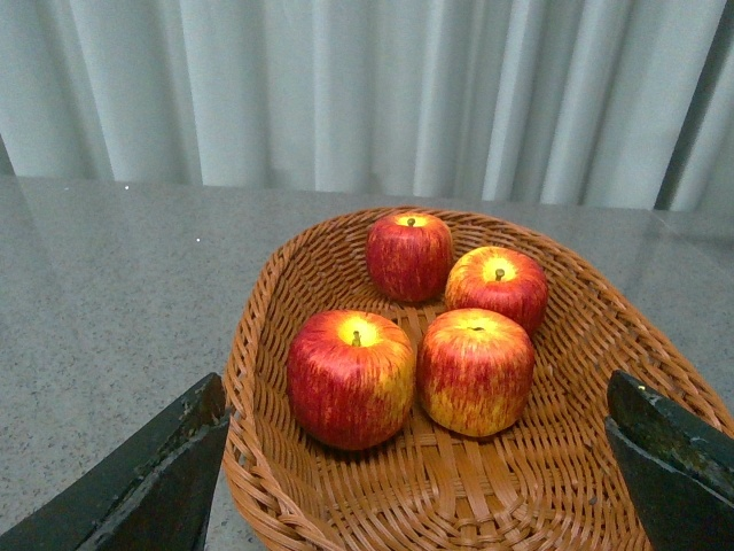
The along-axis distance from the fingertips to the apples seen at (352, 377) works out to 9 centimeters.
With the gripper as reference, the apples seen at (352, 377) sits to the left.
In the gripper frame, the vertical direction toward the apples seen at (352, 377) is down.
